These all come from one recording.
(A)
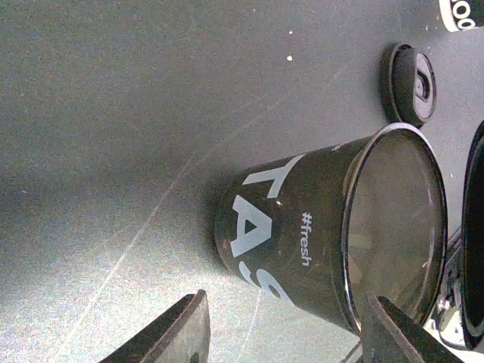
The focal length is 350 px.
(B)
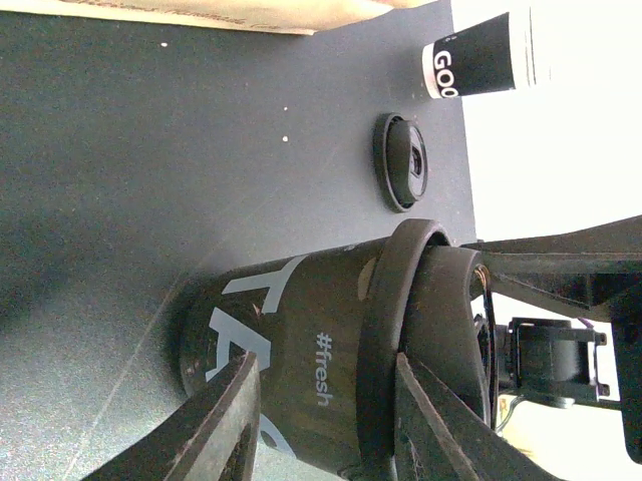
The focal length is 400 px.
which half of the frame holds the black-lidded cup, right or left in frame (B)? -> Right
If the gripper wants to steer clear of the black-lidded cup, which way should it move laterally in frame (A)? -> Left
